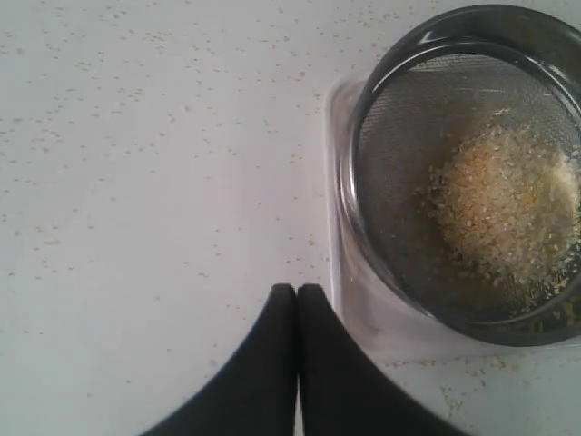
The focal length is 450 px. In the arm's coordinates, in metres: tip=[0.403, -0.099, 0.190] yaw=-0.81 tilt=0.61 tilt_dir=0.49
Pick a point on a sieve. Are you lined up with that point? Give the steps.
Sieve: at (478, 65)
Where the gripper would land if it went straight down: (241, 308)
Error right in the image ≈ 0.167 m
Error up in the image ≈ 0.174 m
Image right, in the arm's axes = (cos(yaw), sin(yaw)) = (cos(-0.81), sin(-0.81)) = (0.689, -0.724)
Image up, in the arm's axes = (-sin(yaw), cos(yaw)) = (0.724, 0.689)
Move = error right * image right + error up * image up = 0.167 * (0.689, -0.724) + 0.174 * (0.724, 0.689) = (0.241, -0.001) m
Target = tip + move = (0.403, -0.099) + (0.241, -0.001) = (0.644, -0.100) m
Length of the move = sqrt(0.241^2 + (-0.001)^2) = 0.241 m
Lined up (within 0.02 m)? 0.241 >= 0.02, so no
